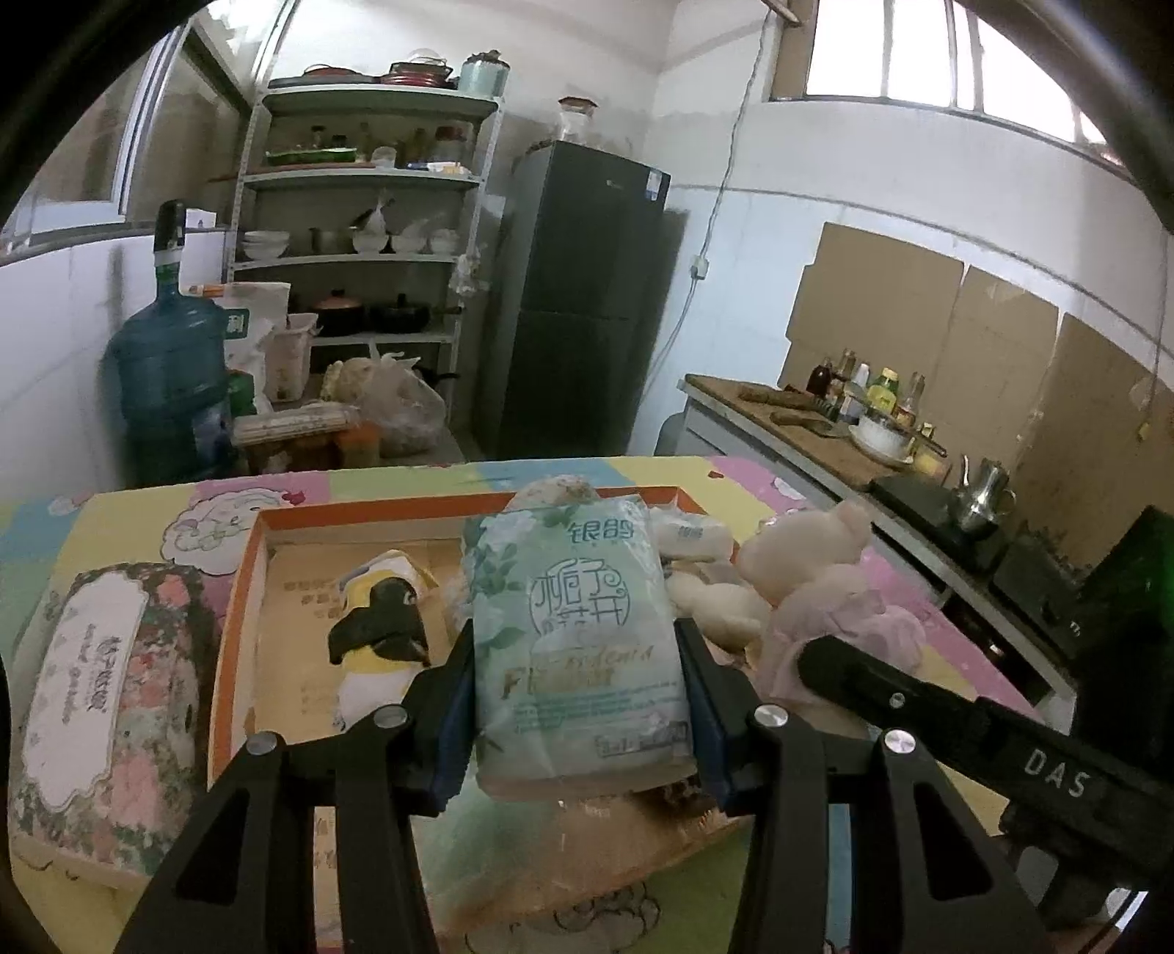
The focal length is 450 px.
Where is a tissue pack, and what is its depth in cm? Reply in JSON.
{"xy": [580, 630], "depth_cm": 9.9}
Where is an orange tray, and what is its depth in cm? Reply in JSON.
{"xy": [241, 588], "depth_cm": 17.0}
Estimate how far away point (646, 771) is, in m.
0.09
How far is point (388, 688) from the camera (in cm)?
14.5
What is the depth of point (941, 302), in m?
0.88
